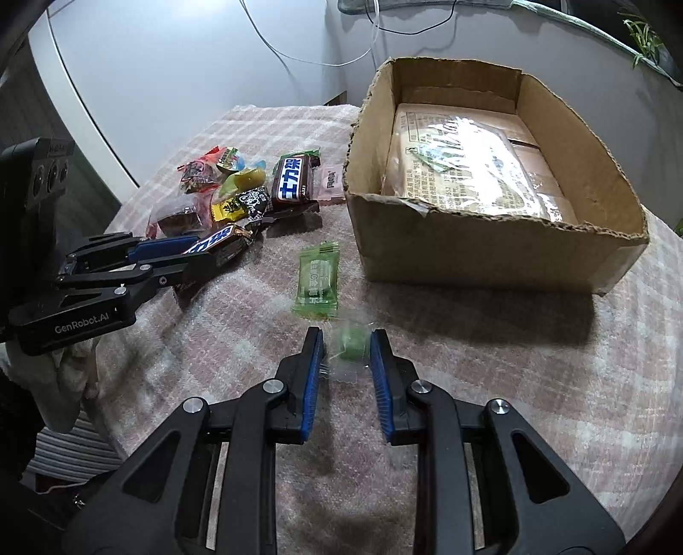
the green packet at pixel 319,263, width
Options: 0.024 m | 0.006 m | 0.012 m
0.024 m
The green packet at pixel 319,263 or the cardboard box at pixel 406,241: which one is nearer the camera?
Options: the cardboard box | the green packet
the cardboard box
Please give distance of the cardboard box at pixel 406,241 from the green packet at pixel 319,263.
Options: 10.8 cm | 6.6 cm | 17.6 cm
6.6 cm
